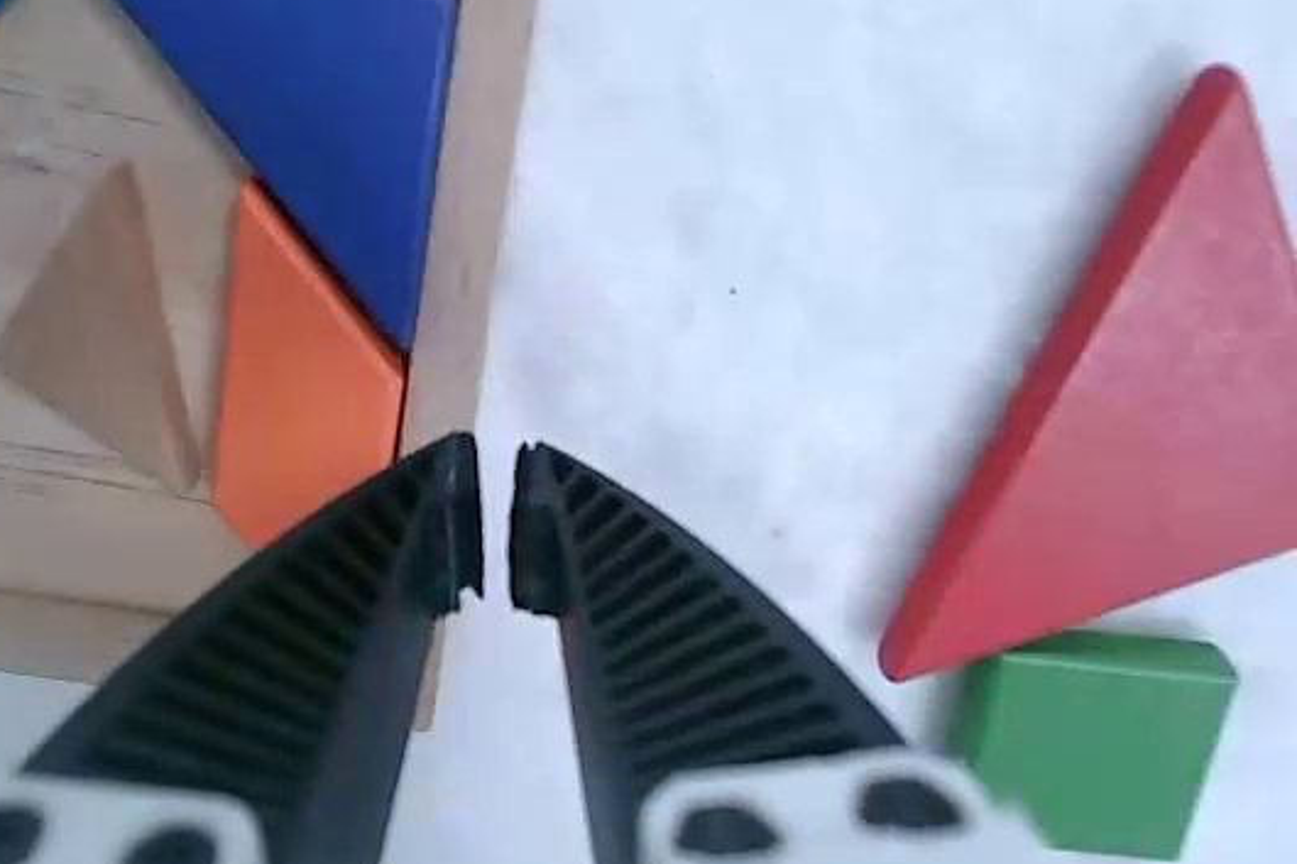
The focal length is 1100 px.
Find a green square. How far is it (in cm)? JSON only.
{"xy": [1100, 735], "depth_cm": 16.3}
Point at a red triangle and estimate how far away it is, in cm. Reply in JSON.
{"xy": [1139, 414], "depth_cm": 14.7}
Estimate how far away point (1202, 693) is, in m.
0.160
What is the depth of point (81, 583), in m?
0.173
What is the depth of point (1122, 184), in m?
0.146
